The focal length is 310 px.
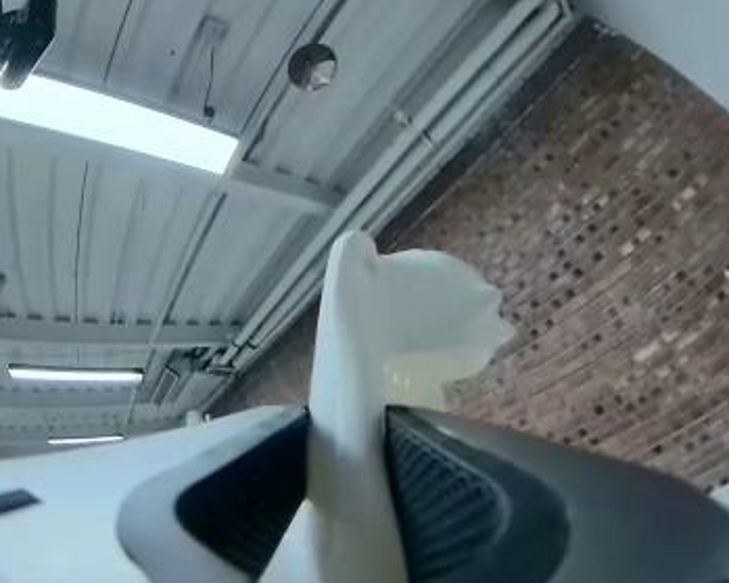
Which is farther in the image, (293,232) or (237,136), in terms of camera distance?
(293,232)

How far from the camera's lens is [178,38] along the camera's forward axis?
92.4cm

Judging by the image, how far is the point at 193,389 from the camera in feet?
11.792

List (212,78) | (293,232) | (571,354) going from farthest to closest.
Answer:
(293,232) > (571,354) > (212,78)

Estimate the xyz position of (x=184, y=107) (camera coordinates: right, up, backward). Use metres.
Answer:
(-0.847, 0.846, -1.192)

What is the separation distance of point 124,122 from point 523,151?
5.989 ft

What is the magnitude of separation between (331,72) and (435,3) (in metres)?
0.850

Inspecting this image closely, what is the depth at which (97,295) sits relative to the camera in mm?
1970

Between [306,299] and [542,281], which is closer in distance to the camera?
[542,281]

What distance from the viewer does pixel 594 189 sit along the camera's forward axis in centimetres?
123.3

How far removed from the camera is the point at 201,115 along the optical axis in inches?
49.90

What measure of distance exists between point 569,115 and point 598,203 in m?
0.479

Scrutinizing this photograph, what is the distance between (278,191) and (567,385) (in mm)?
1779

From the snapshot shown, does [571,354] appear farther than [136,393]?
No

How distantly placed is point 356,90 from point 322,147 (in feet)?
1.309

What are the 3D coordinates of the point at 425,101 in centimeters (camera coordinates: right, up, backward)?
(37.7, 113.2, -166.8)

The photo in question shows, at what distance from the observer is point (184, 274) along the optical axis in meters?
2.223

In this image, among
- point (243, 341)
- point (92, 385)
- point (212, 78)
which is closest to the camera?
point (212, 78)

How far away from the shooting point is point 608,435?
1.172 meters

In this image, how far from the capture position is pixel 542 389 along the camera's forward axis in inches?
55.10

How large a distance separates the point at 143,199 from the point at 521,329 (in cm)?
215.8

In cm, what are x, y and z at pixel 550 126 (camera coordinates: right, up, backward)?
(96.6, 81.7, -134.9)

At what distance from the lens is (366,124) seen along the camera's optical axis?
173.9 centimetres
